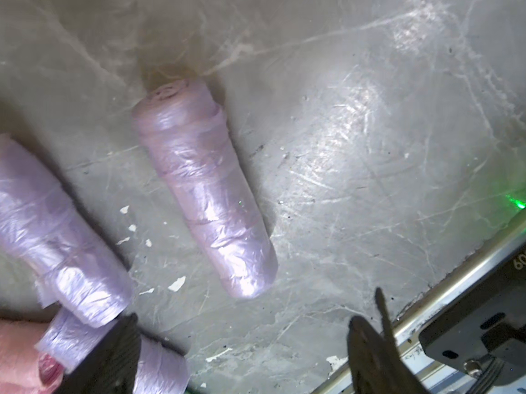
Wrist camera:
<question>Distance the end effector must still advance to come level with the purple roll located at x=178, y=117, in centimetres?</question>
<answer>5.1 centimetres</answer>
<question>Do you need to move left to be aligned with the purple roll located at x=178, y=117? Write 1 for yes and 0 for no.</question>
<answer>1</answer>
